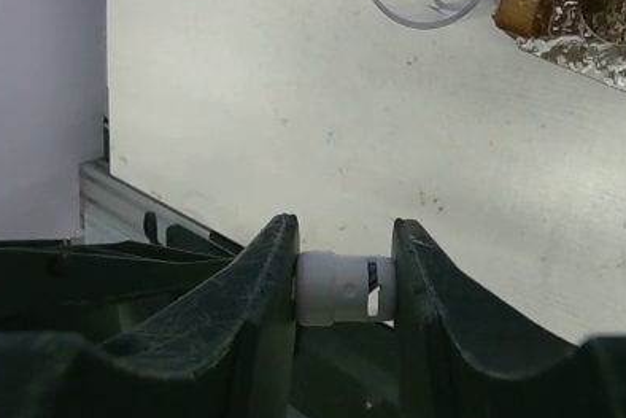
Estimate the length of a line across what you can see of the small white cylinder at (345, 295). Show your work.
Real size ~ 1.3 cm
Endpoints: (345, 255), (345, 321)
Size in pixels = 321 - 255 = 66 px
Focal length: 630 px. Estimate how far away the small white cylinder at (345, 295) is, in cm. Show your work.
Distance from the camera = focal length * real size / size in pixels = 630 * 1.3 / 66 = 12.4 cm
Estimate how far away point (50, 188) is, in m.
0.759
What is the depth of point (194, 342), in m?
0.073
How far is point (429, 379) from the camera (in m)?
0.075
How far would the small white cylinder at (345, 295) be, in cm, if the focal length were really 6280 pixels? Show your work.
Distance from the camera = focal length * real size / size in pixels = 6280 * 1.3 / 66 = 123.7 cm
